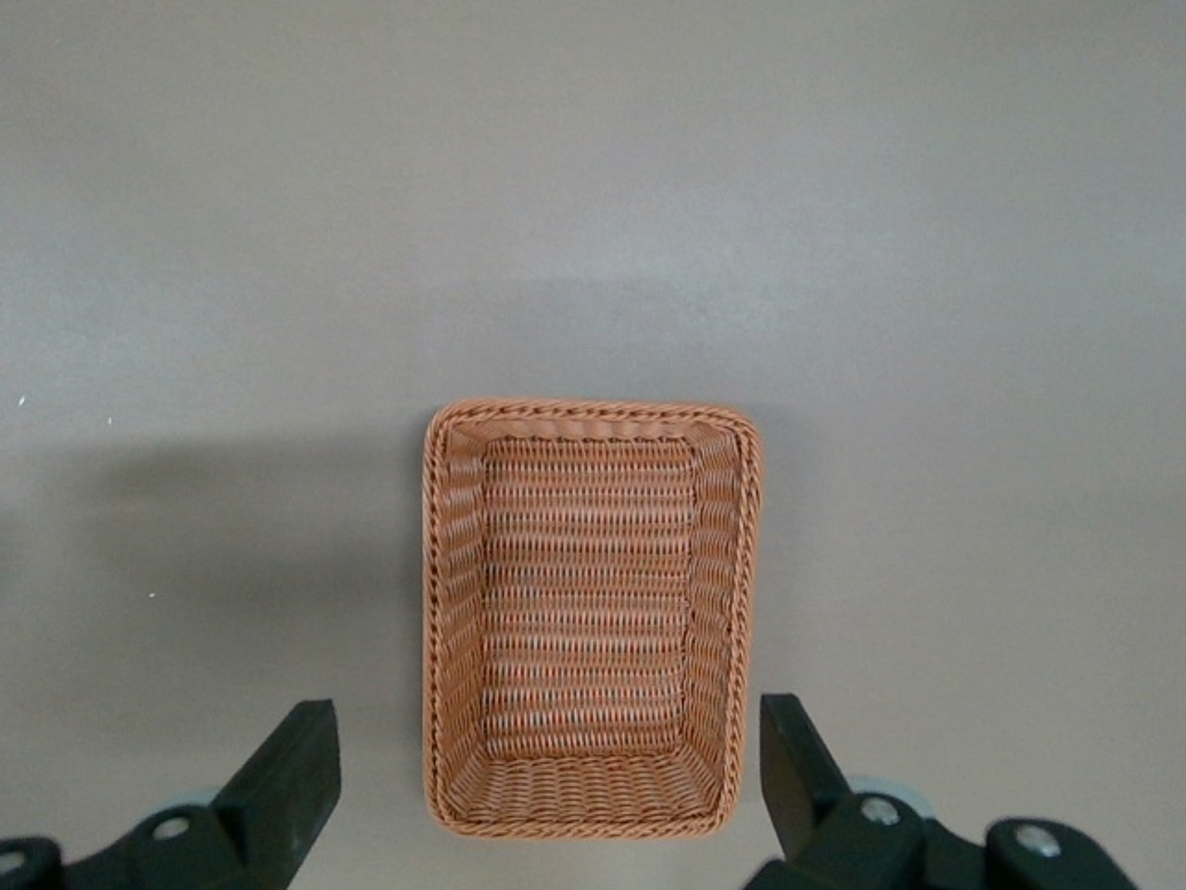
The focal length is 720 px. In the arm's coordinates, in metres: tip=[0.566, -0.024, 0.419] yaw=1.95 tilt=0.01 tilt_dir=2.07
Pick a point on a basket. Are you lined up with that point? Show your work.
Basket: at (590, 527)
Where the gripper would land: (573, 463)
Gap right in the image: about 0.013 m
Gap up in the image: about -0.052 m
Image right, in the arm's axes = (cos(yaw), sin(yaw)) = (cos(1.95), sin(1.95)) = (-0.370, 0.929)
Image up, in the arm's axes = (-sin(yaw), cos(yaw)) = (-0.929, -0.370)
Move = gap right * image right + gap up * image up = 0.013 * (-0.370, 0.929) + (-0.052) * (-0.929, -0.370) = (0.043, 0.031) m
Target = tip + move = (0.566, -0.024) + (0.043, 0.031) = (0.609, 0.007) m
Length of the move = sqrt(0.043^2 + 0.031^2) = 0.053 m
Lined up (within 0.02 m)? 0.053 >= 0.02, so no
